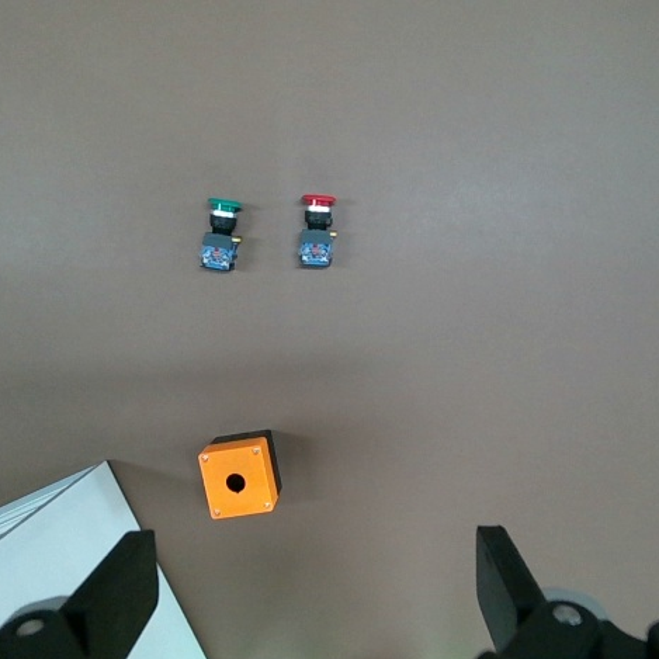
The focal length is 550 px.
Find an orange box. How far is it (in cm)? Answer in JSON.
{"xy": [239, 464], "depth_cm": 60.3}
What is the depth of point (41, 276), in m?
0.649
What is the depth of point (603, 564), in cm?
66.5
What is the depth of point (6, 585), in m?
0.457
